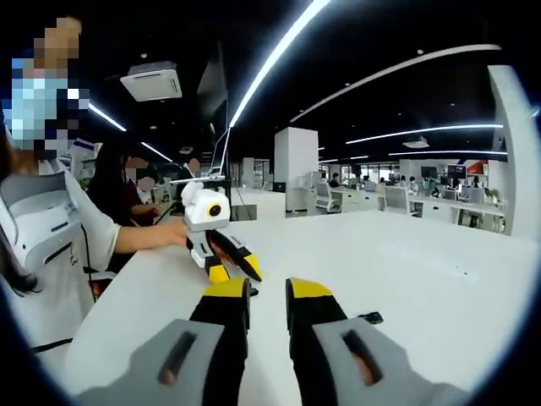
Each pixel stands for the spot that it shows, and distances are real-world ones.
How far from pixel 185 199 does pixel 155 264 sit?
159 mm

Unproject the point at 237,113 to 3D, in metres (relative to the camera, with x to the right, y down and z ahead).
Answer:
(-0.776, -2.215, 4.010)

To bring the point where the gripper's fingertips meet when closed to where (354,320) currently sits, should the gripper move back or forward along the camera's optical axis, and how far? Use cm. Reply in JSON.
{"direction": "back", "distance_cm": 7.1}

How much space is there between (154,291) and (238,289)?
21.7cm

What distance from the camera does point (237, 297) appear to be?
3.24 inches

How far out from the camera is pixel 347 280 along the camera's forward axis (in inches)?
10.14

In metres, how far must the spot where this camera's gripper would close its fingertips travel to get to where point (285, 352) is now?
0.090

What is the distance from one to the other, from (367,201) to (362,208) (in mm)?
143

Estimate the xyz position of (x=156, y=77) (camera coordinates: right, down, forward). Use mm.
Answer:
(-1705, -1903, 1795)

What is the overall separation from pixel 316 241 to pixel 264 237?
15.3cm

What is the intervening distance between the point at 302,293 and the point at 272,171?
5.854 metres

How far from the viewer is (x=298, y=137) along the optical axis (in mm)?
4976

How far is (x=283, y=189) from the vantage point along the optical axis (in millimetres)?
5144

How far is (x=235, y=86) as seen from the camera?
9.329 feet

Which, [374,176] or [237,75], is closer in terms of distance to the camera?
[237,75]

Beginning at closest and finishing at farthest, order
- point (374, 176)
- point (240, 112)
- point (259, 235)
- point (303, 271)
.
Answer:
point (303, 271), point (259, 235), point (240, 112), point (374, 176)

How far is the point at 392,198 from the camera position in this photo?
80.87 inches

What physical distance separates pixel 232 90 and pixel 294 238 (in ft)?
11.422

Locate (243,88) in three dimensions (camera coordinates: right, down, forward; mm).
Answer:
(-500, -2191, 2892)

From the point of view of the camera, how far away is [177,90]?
2.319m

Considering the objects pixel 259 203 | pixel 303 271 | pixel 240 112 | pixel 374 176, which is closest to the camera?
pixel 303 271

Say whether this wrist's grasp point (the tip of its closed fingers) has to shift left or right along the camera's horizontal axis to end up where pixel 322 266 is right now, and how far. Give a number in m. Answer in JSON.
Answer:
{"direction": "right", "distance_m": 0.091}

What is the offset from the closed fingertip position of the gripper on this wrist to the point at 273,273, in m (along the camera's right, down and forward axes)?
(-0.004, 0.071, 0.172)

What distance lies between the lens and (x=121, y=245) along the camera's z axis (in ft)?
1.055

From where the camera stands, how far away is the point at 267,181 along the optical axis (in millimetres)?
5872

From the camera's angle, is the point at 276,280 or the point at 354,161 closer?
the point at 276,280

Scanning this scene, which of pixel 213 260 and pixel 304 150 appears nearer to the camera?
pixel 213 260
